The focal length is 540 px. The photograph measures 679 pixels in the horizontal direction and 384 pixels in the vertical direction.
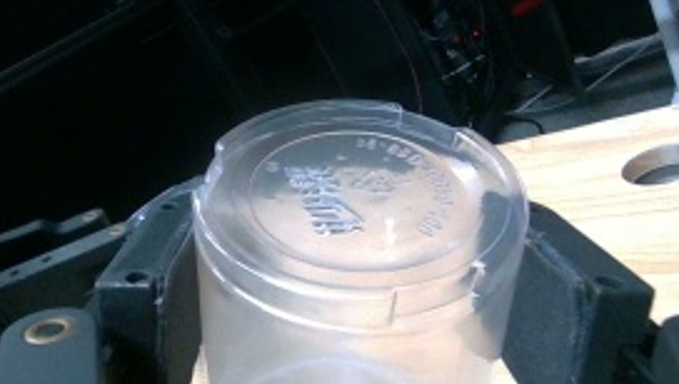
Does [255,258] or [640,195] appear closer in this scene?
[255,258]

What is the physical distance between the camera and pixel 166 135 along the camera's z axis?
55.36 inches

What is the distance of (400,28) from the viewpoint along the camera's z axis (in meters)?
1.60

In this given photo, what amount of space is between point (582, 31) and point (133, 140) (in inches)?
64.44

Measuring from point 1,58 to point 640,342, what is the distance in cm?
137.8

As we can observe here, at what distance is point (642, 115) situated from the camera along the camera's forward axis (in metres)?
0.46

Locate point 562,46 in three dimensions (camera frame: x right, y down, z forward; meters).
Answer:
(0.630, -0.414, 1.614)

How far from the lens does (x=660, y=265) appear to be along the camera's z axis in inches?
12.53

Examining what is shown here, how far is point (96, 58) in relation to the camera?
4.217 feet

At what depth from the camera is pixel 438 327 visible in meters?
0.07

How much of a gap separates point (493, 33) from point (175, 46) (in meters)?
1.22

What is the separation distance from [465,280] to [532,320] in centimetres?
2.2

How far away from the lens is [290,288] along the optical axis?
0.206 feet

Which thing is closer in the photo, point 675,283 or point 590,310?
point 590,310

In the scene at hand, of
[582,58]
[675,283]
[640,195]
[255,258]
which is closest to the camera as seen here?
[255,258]

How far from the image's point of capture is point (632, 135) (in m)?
0.44

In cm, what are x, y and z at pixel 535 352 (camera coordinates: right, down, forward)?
(3.0, 2.5, 8.5)

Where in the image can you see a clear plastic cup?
[350,285]
